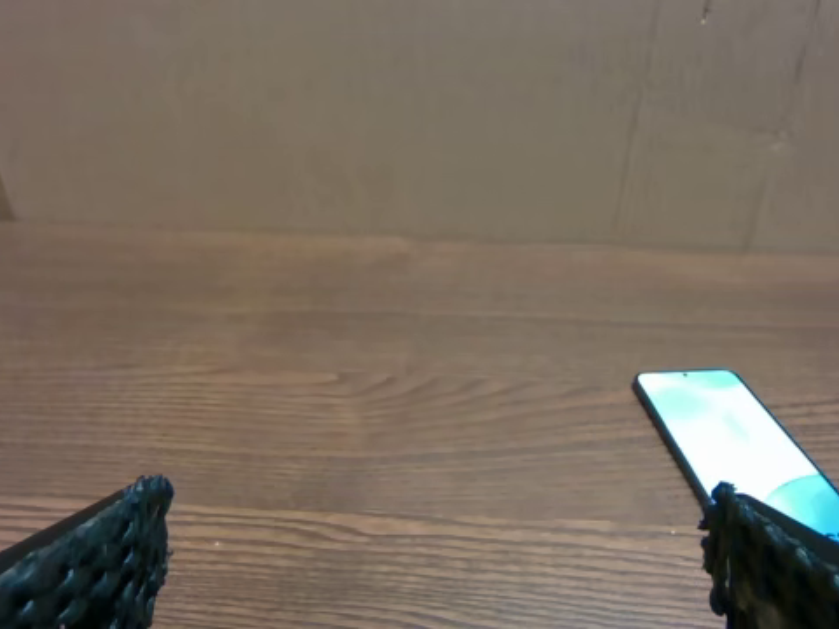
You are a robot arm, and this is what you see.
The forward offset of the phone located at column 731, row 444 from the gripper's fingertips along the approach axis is 0.20 m.
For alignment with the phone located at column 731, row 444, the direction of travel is right.
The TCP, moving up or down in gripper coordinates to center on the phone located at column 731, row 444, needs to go 0.15 m down.
